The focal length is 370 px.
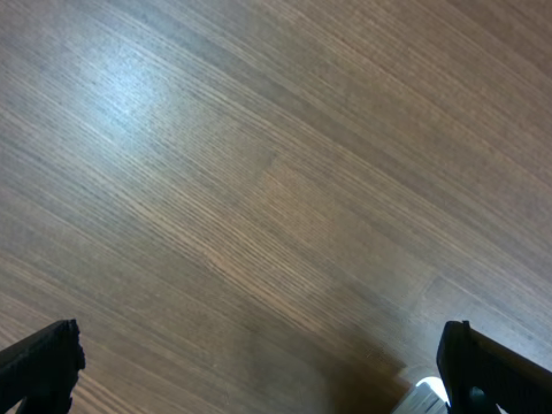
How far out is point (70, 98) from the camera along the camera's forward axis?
0.880 feet

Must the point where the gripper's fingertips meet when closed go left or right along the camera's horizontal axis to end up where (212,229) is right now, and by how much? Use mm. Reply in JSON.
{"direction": "left", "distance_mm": 45}

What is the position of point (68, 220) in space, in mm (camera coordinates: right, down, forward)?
(-154, 10, 271)

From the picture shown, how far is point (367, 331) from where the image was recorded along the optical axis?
0.995 ft

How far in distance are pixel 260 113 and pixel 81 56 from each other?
0.138m

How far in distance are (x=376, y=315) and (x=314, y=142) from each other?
0.148 meters

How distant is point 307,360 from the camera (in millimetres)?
298

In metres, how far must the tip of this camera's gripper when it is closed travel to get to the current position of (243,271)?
0.196

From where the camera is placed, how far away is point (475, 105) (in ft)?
1.009

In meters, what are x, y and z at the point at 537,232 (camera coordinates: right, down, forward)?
(0.220, 0.022, 0.319)

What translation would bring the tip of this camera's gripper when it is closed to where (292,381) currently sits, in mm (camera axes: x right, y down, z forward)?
(17, 105, 202)

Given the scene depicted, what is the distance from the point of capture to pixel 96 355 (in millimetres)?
277

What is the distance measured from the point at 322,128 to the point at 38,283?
24.5 centimetres

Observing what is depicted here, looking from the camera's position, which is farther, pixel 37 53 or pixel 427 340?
pixel 427 340

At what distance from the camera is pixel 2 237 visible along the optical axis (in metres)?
0.265

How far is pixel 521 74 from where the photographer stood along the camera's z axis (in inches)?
12.25

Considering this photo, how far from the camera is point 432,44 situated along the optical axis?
301mm

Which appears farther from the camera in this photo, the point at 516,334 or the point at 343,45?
the point at 516,334

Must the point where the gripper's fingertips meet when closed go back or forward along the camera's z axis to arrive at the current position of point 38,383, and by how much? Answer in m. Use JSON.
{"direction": "back", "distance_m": 0.018}

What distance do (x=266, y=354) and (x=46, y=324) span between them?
16.8 cm

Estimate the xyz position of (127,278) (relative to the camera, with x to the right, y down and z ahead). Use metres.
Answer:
(-0.113, 0.054, 0.278)

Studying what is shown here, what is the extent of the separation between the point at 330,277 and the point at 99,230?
0.181 m

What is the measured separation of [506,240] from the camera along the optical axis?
0.316 meters

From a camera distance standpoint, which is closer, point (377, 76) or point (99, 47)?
point (99, 47)

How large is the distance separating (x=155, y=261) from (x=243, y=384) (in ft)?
0.390
